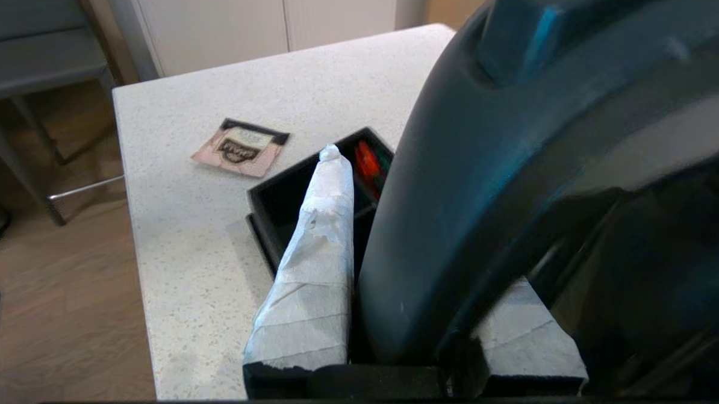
- the spot at [37, 60] depth value: 4.1 feet
- the spot at [296, 9] depth value: 4.9 feet
- the spot at [135, 368]–the spot at [269, 19] distance: 4.1 feet
- closer one (the spot at [135, 368], the spot at [269, 19]): the spot at [135, 368]
- the spot at [254, 150] observed depth: 1.5 feet
- the spot at [52, 5] depth: 4.4 feet
- depth to the spot at [315, 34]: 5.3 feet
